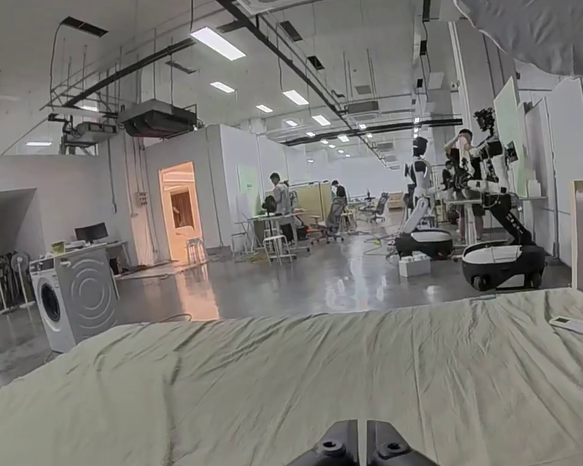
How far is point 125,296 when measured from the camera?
5.057m

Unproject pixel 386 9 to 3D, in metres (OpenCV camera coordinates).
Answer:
(1.700, -4.701, 6.037)

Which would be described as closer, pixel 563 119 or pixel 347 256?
pixel 563 119

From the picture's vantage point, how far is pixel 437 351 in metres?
0.724

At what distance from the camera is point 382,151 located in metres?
7.009

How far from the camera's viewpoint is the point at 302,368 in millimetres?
783

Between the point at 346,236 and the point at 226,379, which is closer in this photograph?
the point at 226,379

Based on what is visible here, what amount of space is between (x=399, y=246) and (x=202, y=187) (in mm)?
4969

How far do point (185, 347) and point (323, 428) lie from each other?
0.659 meters

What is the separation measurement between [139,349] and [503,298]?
4.111 ft

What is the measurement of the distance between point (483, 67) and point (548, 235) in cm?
366.6

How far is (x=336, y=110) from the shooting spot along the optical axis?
749.7 cm

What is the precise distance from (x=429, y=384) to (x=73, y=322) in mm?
2769

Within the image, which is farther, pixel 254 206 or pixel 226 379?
pixel 254 206

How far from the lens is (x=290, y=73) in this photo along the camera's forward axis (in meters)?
7.336

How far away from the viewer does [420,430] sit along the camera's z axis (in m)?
0.462

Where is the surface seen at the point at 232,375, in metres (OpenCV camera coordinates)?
(-0.156, 0.346, 0.802)

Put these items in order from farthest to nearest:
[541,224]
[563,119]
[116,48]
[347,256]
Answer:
[116,48]
[347,256]
[541,224]
[563,119]

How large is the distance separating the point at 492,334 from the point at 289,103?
7.692 m

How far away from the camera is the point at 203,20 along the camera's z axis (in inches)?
184.94

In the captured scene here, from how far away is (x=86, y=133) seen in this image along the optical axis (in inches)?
268.80

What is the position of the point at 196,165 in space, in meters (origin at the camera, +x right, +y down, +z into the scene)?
(-2.161, -1.532, 7.538)

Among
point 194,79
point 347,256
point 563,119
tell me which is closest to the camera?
point 563,119
